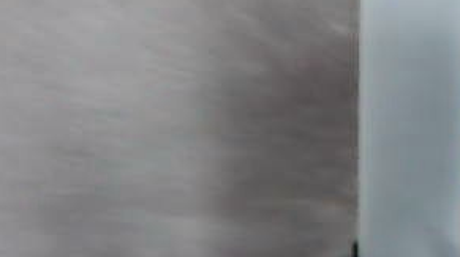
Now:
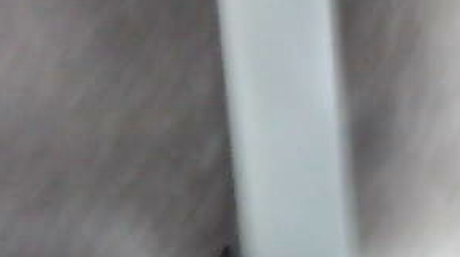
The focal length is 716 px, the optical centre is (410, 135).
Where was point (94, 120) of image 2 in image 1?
[280, 185]
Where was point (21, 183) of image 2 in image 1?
[244, 221]
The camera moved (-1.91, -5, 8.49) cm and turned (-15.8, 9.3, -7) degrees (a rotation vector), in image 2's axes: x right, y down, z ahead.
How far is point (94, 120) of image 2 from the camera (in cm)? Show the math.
Match in image 1: (280, 185)
Lens distortion: small
Without the rotation = (280, 185) rotated by (15.8, -9.3, 7) degrees = (157, -42)
Parallax in y = -42 - 120 = -162 px
Pixels from centre = -42 - 135 = -177 px
Depth = (focal length * move down - pixels from centre * move ahead) / parallax = (716 * (-5) - (-177) * 8.49) / (-162) = (-3580 - (-1502.73)) / (-162) = -2077.27 / (-162) = 12.8 cm
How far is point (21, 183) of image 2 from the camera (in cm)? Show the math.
Match in image 1: (244, 221)
Lens distortion: small
Without the rotation = (244, 221) rotated by (15.8, -9.3, 7) degrees = (115, -8)
Parallax in y = -8 - 183 = -191 px
Pixels from centre = -8 - 135 = -143 px
Depth = (focal length * move down - pixels from centre * move ahead) / parallax = (716 * (-5) - (-143) * 8.49) / (-191) = (-3580 - (-1214.07)) / (-191) = -2365.93 / (-191) = 12.4 cm
